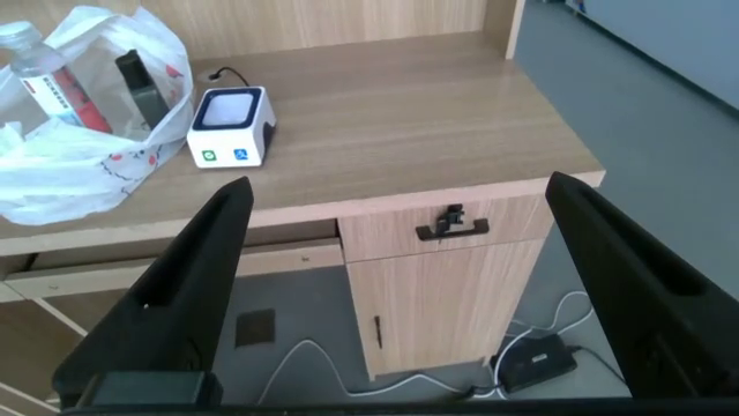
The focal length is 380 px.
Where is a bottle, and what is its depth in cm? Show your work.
Position in the image: (39, 67)
Edges: (34, 96), (69, 68)
Size in the image = sqrt((69 - 34)^2 + (96 - 68)^2) = 45 px
True size: about 5.4 cm
Depth = focal length * true size / size in the image = 380 * 5.4 / 45 = 45.6 cm
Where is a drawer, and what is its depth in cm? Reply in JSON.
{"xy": [378, 235], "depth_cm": 56.2}
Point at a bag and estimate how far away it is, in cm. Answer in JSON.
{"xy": [73, 168], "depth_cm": 46.1}
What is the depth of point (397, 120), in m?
0.614
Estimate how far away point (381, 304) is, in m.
0.720
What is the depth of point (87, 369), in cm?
6.3
